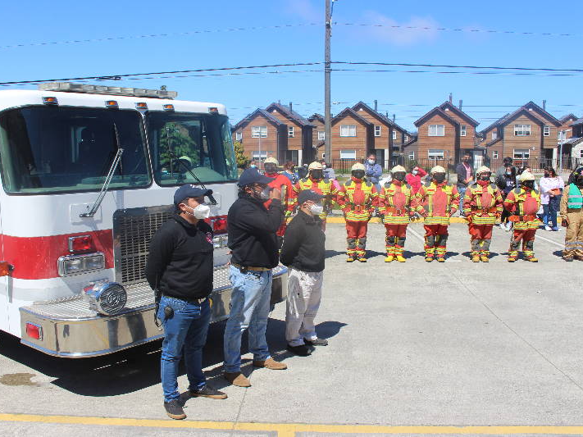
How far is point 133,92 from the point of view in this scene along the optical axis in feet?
19.8

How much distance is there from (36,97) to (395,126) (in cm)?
6965

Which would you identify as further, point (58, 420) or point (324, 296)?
point (324, 296)

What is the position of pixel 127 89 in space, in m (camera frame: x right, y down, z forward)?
(-1.64, -1.29, 5.97)

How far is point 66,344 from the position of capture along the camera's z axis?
181 inches

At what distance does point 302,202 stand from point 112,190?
179 centimetres

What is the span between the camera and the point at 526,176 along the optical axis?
10.9 meters

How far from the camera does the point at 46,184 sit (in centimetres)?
499

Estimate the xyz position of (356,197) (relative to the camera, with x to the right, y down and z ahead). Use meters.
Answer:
(1.13, -0.37, 10.66)

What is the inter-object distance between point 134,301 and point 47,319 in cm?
76

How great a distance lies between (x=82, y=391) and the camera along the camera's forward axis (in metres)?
5.27

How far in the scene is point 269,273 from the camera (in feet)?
17.9

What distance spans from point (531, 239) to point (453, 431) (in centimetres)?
736

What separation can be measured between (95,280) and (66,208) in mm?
690

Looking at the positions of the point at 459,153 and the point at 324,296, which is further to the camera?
the point at 459,153

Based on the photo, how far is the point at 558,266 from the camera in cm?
1080

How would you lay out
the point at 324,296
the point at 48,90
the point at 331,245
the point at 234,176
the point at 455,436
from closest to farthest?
the point at 455,436 → the point at 48,90 → the point at 234,176 → the point at 324,296 → the point at 331,245

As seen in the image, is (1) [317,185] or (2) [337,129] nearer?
(1) [317,185]

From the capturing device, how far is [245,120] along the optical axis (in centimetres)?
6017

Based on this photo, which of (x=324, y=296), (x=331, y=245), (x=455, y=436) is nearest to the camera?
(x=455, y=436)

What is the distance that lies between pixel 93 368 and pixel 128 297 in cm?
111

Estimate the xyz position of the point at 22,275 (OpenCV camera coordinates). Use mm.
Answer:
(-2253, 481, 4969)

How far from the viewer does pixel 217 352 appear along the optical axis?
6401mm
